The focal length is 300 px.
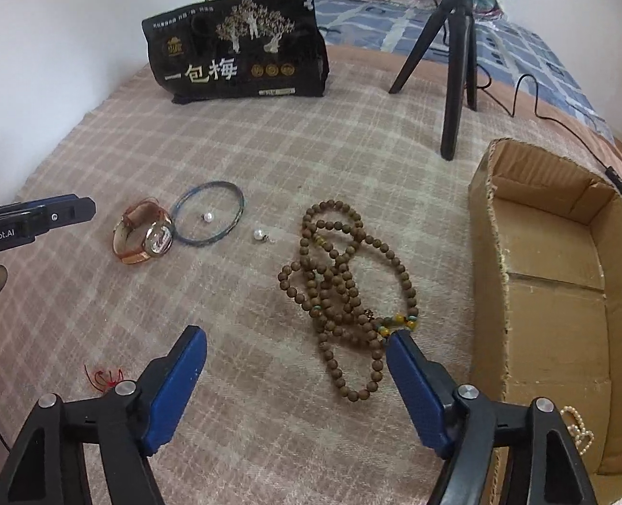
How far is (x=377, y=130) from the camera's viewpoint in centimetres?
28.9

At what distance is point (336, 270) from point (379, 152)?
136 mm

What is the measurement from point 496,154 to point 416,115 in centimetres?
14.2

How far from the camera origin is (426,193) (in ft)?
0.785

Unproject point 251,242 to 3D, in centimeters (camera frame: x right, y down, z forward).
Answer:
(-4.6, -0.7, 22.3)

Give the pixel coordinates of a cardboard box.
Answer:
(553,301)

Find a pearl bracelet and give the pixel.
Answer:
(578, 431)

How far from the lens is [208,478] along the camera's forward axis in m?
0.137

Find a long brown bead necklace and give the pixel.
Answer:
[339, 273]

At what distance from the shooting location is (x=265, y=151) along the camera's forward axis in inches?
11.00

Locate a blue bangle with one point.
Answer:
(239, 196)

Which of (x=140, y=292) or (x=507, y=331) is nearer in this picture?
(x=507, y=331)

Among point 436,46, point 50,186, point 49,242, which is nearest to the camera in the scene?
point 49,242

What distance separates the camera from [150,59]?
296 millimetres

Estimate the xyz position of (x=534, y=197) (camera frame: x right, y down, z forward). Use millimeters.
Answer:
(206, -50, 210)

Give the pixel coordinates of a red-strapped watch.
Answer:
[143,234]

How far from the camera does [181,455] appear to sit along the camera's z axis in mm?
145

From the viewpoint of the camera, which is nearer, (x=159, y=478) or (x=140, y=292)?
(x=159, y=478)

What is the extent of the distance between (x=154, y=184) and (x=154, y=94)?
0.805 feet

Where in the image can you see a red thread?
(104,378)

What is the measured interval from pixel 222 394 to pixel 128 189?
0.235m

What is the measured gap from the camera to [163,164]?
11.21 inches

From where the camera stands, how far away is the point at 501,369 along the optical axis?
108 mm
